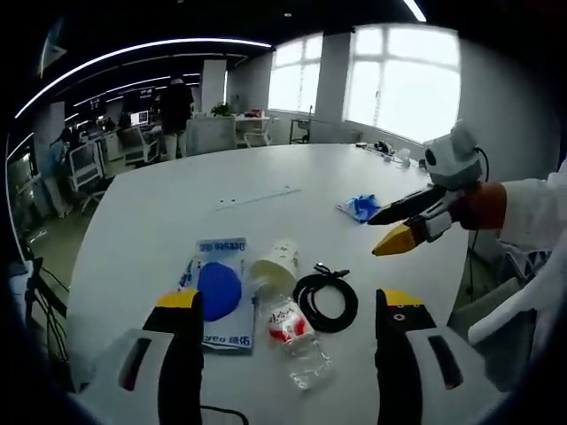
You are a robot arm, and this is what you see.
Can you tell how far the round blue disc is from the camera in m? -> 0.259 m
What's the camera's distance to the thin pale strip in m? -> 0.550 m
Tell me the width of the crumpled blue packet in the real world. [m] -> 0.079 m
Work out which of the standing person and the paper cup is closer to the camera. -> The paper cup
